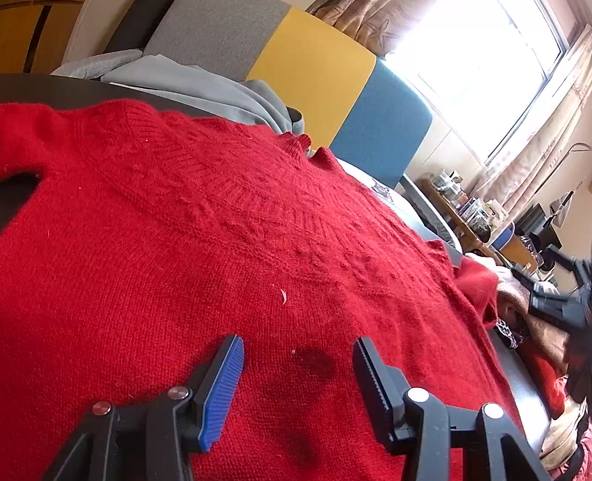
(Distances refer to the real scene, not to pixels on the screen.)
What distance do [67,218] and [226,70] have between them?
32.89 inches

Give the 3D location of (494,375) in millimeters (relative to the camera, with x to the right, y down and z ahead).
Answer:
(238, 153, 225)

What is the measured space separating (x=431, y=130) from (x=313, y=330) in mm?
1525

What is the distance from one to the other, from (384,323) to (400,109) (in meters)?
1.03

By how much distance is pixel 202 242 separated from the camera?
0.489ft

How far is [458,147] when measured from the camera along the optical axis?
1376 millimetres

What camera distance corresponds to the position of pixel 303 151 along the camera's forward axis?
0.37 m

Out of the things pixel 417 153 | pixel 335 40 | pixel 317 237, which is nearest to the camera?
pixel 317 237

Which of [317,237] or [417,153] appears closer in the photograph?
[317,237]

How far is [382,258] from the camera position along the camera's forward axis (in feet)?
0.81

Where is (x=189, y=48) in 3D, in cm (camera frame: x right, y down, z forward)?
(-34.0, -63.4, 66.6)

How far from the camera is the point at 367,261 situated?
8.81 inches

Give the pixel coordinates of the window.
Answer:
(484, 50)

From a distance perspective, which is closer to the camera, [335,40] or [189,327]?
[189,327]

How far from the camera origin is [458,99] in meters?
1.22

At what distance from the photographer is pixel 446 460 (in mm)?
42

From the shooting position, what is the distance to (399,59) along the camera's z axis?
1.03 m

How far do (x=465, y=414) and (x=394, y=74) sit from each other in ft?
3.72
